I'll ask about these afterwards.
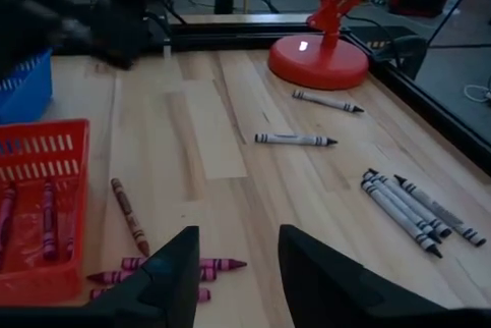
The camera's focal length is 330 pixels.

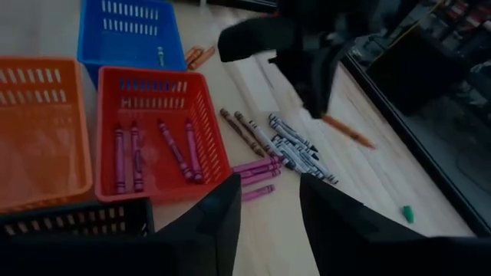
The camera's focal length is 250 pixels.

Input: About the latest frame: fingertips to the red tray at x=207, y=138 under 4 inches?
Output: No.
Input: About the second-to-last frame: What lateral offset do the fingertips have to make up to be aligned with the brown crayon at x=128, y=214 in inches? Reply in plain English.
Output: To be in line with the brown crayon at x=128, y=214, the fingertips should slide 3.1 inches to the left.
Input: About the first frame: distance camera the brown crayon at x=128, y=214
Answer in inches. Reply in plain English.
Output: The brown crayon at x=128, y=214 lies at roughly 11.1 inches from the camera.
